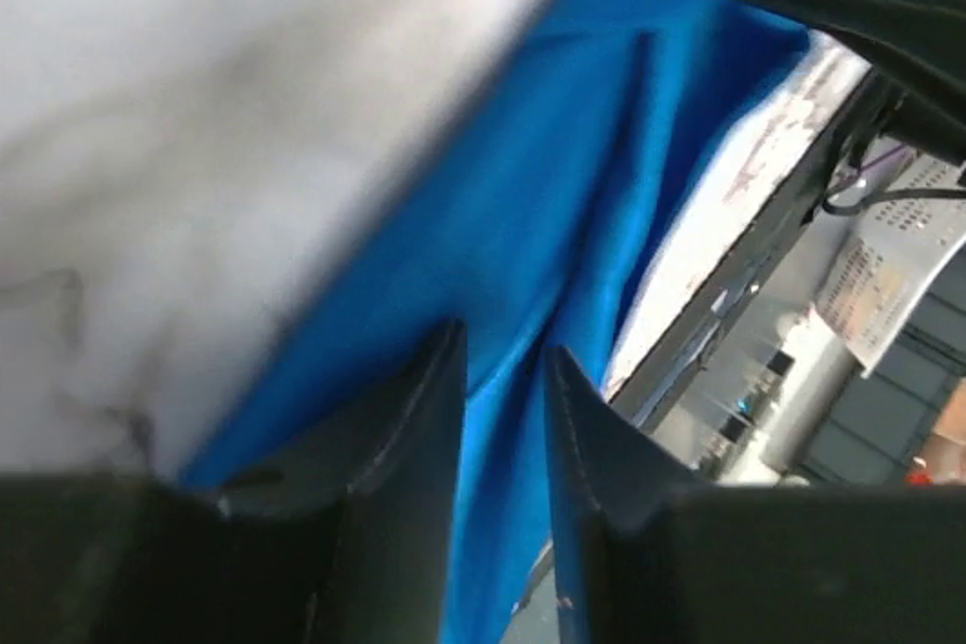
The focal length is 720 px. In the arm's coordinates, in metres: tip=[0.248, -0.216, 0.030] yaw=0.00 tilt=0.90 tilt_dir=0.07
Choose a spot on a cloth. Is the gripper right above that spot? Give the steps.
Cloth: pixel (528, 237)
Going straight down, the gripper lands at: (472, 339)
Offset right in the image ≈ 0.019 m
Offset up in the image ≈ 0.016 m
Image right, in the arm's axes = (cos(yaw), sin(yaw)) = (cos(0.00), sin(0.00)) = (1.000, 0.000)
Image up, in the arm's axes = (-sin(yaw), cos(yaw)) = (0.000, 1.000)
Move = offset right × image right + offset up × image up = 0.019 × (1.000, 0.000) + 0.016 × (0.000, 1.000) = (0.019, 0.016) m
New position = tip + move = (0.248, -0.216) + (0.019, 0.016) = (0.267, -0.200) m
Distance to move = √(0.019² + 0.016²) = 0.025 m
Lined up (within 0.02 m)? 0.025 ≥ 0.02, so no
